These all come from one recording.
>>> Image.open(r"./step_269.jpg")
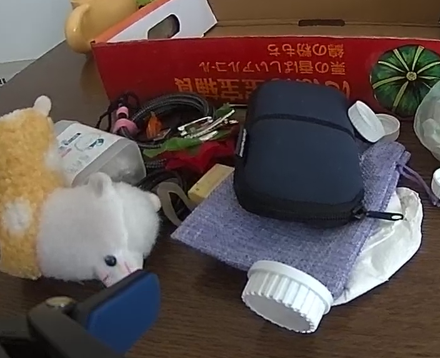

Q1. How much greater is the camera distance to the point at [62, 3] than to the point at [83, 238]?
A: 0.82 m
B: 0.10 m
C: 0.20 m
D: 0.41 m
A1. A

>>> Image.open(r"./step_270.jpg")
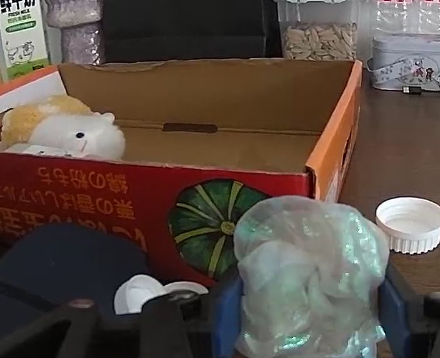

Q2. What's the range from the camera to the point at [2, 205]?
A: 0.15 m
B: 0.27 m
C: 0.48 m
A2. B

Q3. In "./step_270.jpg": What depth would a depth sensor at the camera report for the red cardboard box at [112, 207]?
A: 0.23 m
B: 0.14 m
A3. A

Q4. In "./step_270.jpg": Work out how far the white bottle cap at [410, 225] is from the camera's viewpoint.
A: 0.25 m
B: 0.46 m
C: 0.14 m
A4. A

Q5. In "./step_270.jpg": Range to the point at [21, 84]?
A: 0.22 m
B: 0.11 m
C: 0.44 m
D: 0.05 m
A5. C

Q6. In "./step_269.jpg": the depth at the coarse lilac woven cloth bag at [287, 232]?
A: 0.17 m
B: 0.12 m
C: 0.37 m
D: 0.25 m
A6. D

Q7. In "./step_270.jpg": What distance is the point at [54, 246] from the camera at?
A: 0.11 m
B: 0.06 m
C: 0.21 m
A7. C

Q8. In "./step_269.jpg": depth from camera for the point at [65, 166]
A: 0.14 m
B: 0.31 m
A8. B

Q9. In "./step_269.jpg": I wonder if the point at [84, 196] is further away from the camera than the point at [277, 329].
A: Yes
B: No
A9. A

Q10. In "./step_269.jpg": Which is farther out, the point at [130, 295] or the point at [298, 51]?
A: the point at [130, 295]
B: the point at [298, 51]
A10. B

